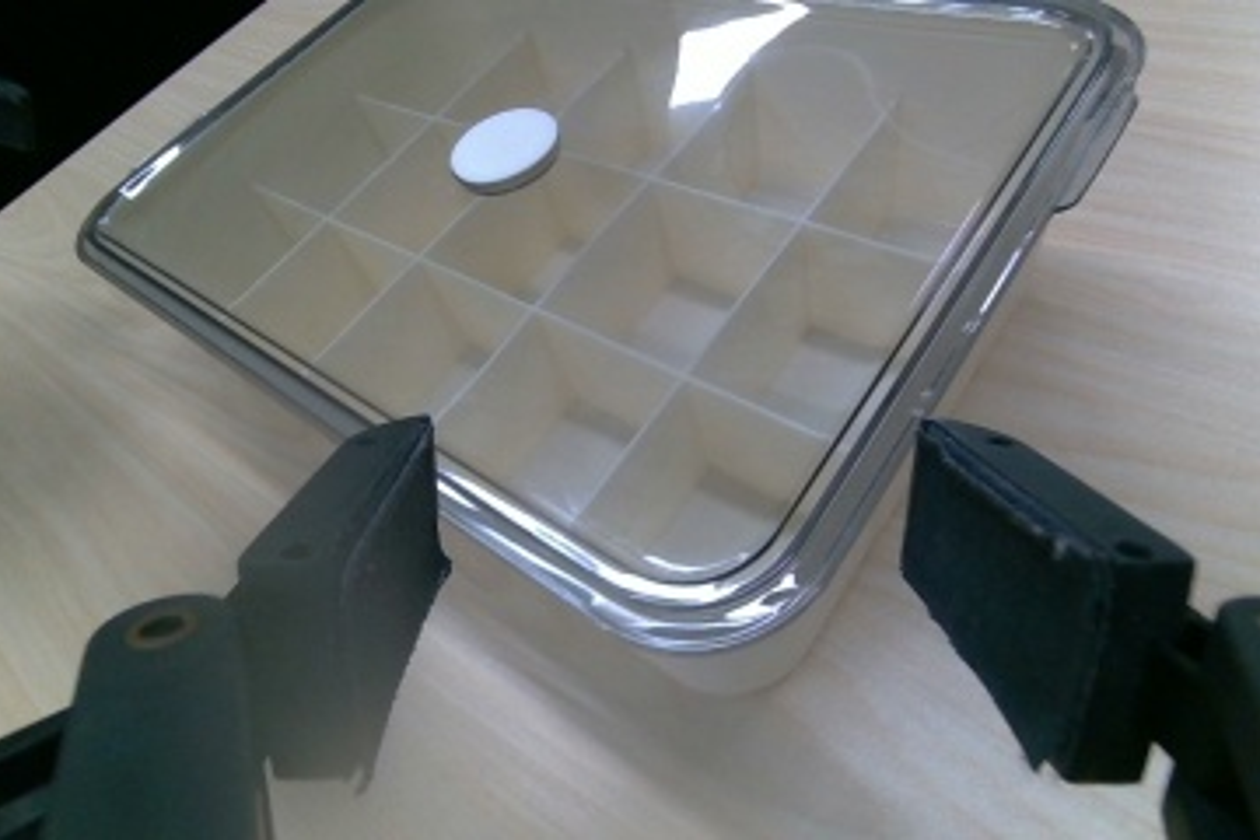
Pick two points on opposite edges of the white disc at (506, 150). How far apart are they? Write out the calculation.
Real size ≈ 3.5 cm
Edges: (455, 176), (558, 125)
Size in the image = √((558 - 455)² + (176 - 125)²) = 115 px
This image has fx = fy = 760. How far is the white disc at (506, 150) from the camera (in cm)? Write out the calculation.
Depth = focal length × real size / size in the image = 760 × 3.5 / 115 = 23.1 cm
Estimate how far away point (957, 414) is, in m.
0.232
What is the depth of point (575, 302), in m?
0.247
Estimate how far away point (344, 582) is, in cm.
6.9
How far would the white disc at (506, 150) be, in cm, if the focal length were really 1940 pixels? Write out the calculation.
Depth = focal length × real size / size in the image = 1940 × 3.5 / 115 = 59.0 cm
